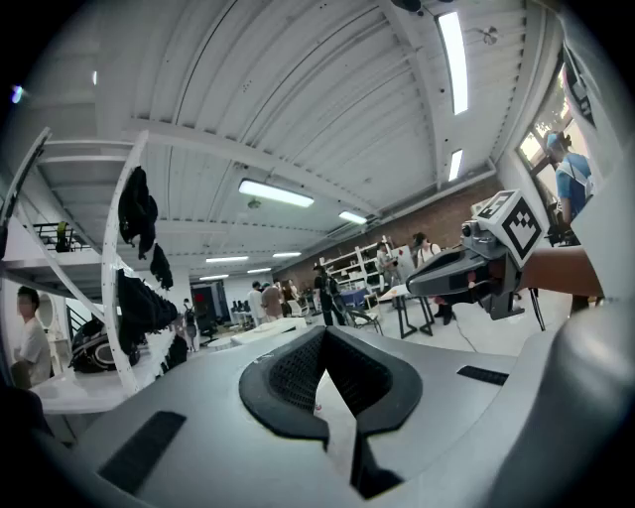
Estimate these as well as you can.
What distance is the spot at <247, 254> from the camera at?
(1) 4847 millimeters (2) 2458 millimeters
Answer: 1
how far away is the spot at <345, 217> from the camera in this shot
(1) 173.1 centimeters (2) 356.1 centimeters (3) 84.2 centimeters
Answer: 2
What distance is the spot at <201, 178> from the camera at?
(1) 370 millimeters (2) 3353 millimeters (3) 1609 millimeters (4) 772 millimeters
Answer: 3
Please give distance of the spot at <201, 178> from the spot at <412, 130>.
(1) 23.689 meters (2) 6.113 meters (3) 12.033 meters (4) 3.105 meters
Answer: 4
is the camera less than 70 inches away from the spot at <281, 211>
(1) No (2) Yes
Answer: 1
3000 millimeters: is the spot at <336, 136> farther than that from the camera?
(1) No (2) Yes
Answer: 1
